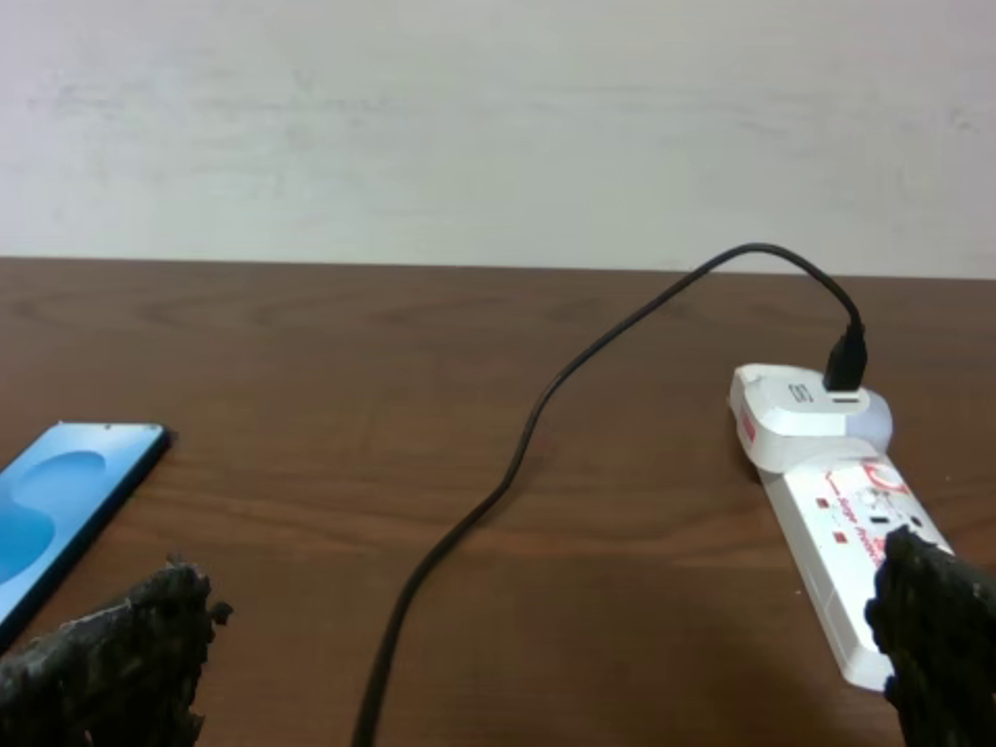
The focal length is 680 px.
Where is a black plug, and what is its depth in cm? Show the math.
Location: (847, 360)
Edges: (839, 391), (857, 323)
Size in the image = √((857 − 839)² + (391 − 323)²) = 70 px
Real size ≈ 3.5 cm
Distance = focal length × real size ÷ size in the image = 680 × 3.5 ÷ 70 = 34.0 cm
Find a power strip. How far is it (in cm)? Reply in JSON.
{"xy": [816, 432], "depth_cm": 32.2}
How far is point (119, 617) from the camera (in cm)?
7.8
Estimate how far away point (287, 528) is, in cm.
33.4
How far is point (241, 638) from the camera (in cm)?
27.9
